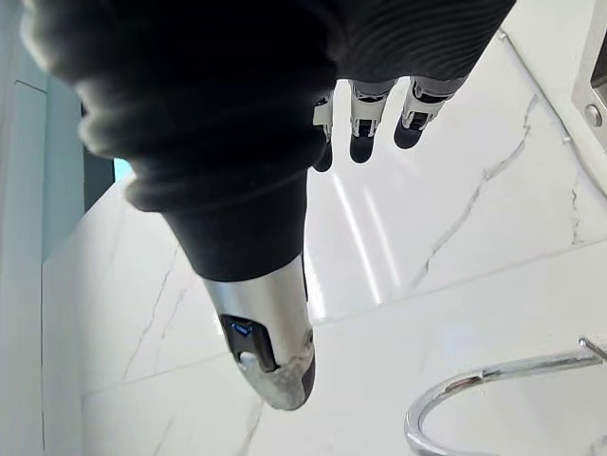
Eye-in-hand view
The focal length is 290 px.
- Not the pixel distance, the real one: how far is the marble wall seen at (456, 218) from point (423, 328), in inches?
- My estimate is 6.9 in.
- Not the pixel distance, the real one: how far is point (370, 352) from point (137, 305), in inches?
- My estimate is 25.7 in.
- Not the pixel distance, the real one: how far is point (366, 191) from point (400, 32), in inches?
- My estimate is 18.8 in.
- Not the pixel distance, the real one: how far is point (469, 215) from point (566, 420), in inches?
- My estimate is 10.8 in.
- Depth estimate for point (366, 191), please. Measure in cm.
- Close to 52.9 cm.
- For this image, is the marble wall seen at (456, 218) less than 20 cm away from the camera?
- No.
